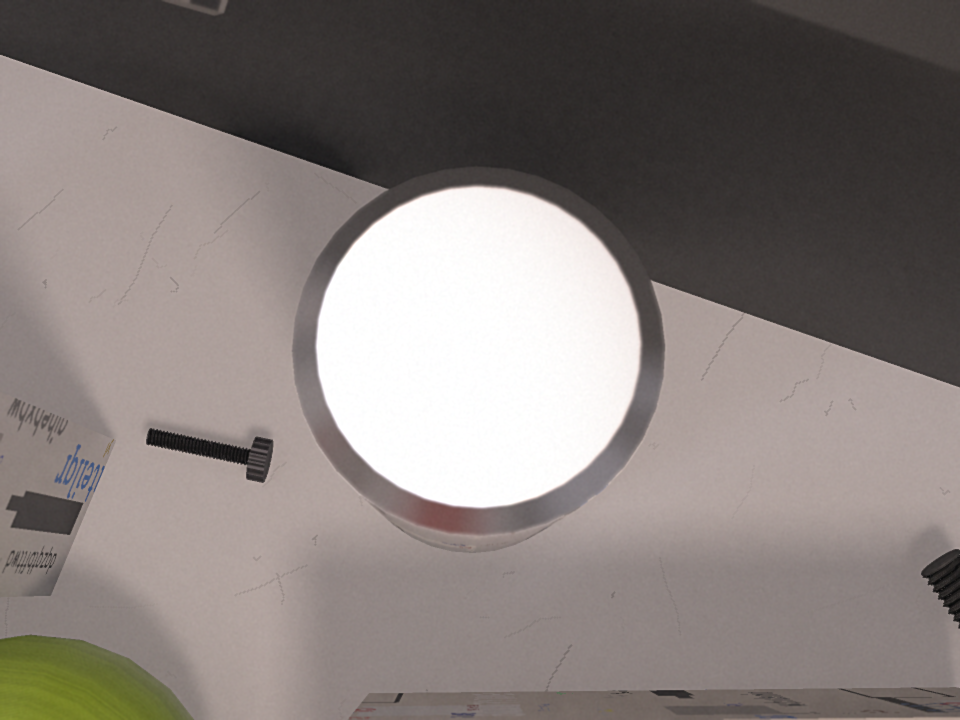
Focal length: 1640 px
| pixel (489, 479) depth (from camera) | 23cm |
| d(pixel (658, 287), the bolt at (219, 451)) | 10cm |
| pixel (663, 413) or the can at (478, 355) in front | the can at (478, 355) |
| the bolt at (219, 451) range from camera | 35cm |
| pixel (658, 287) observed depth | 37cm |
